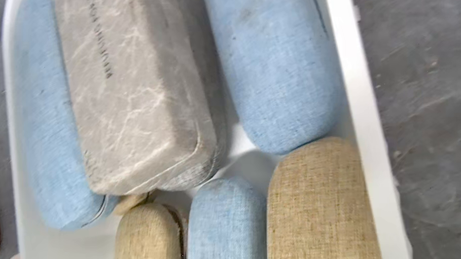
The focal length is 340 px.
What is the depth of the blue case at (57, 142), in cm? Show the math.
Real span ≈ 14.2 cm
Edge pixels: (17, 13), (84, 225)
Span in pixels = sqrt((84 - 17)^2 + (225 - 13)^2) = 222 px
Depth = focal length * real span / span in pixels = 340 * 14.2 / 222 = 21.7 cm
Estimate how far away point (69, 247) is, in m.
0.249
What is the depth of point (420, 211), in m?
0.172
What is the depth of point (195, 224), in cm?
20.0
